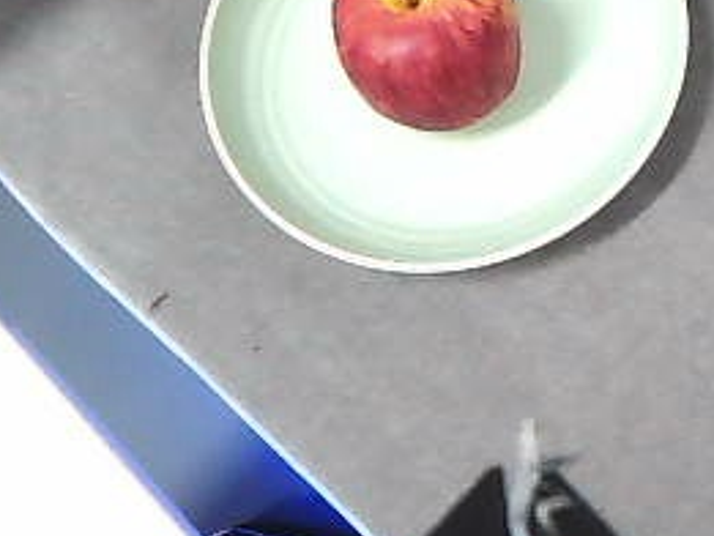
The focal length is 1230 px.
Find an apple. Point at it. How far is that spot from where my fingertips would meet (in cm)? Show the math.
Where the fingertips would meet: at (524, 499), depth ≈ 13.4 cm
Apple: at (428, 31), depth ≈ 45.0 cm
Forward = object depth - fingertip depth = 45.0 - 13.4 = 31.6 cm
Right of the fingertips ≈ -3.5 cm
Down from the fingertips ≈ -11.0 cm
Distance = √(forward² + right² + down²) = √(31.6² + (-3.5)² + (-11.0)²) = 33.6 cm
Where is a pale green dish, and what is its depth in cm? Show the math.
Location: (378, 195)
Edges: (203, 53), (685, 53)
Apparent size = 685 - 203 = 482 px
Real size ≈ 19.7 cm
Distance from the camera = focal length × real size / apparent size = 1230 × 19.7 / 482 = 50.3 cm
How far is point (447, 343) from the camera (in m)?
0.48
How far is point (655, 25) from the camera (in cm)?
50.1
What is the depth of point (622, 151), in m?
0.48
